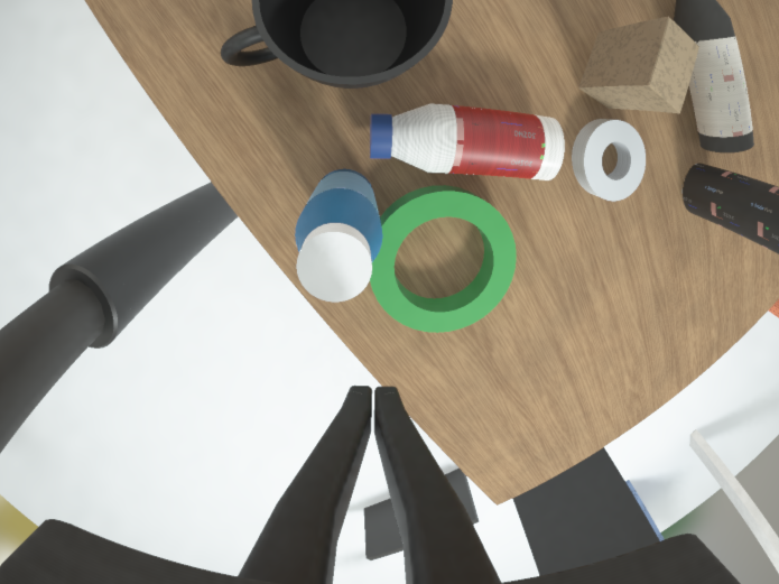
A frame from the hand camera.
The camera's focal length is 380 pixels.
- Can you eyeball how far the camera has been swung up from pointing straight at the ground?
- About 26°
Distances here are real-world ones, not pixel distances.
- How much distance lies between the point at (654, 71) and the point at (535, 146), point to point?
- About 9.7 cm
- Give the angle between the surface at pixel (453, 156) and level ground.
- About 26°
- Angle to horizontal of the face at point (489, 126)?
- About 29°
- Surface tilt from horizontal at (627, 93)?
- About 90°
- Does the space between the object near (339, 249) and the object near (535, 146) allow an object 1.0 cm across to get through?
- Yes
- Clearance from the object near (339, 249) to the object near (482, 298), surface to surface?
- About 0.8 cm
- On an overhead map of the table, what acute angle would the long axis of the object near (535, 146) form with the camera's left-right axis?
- About 2°
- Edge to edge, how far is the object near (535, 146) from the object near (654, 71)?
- About 4.7 cm
